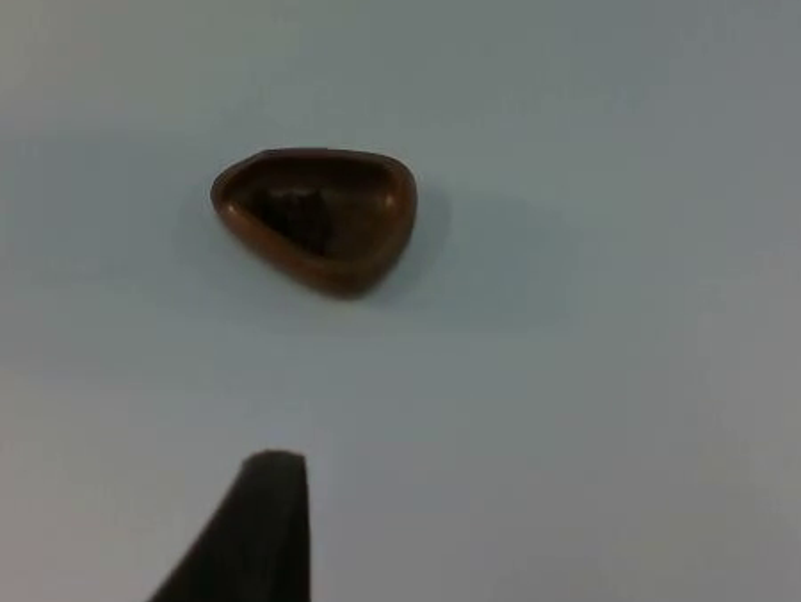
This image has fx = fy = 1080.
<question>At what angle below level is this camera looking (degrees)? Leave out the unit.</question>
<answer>54</answer>
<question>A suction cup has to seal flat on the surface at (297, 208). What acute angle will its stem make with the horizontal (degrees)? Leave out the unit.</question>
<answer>81</answer>
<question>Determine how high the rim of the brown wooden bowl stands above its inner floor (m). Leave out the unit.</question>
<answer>0.016</answer>
